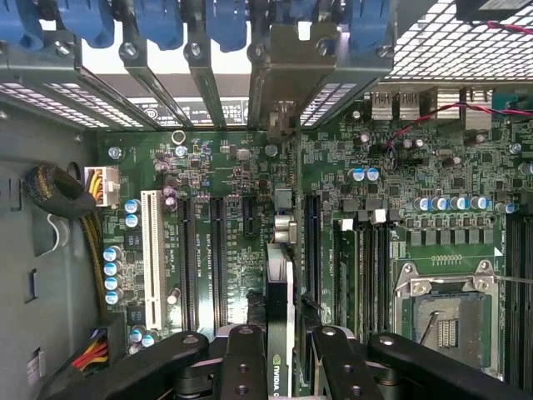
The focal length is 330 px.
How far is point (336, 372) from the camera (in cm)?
8.2
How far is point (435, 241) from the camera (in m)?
0.22
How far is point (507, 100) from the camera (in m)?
0.22
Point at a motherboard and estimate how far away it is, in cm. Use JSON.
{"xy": [393, 232], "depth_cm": 22.2}
